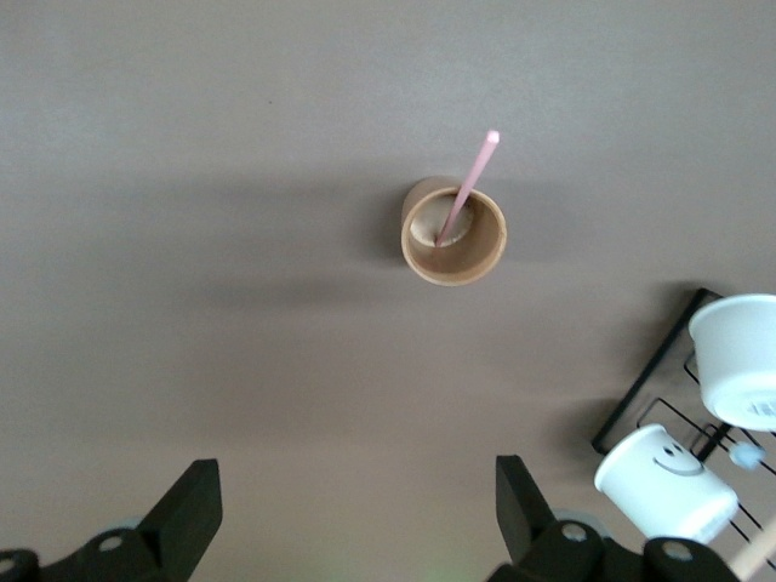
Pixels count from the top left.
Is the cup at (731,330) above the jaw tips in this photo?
yes

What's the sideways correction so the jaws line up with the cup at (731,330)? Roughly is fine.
308 mm to the right

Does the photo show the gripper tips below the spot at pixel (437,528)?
no

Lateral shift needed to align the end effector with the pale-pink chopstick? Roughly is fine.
71 mm to the right

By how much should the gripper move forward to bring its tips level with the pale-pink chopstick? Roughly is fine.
164 mm

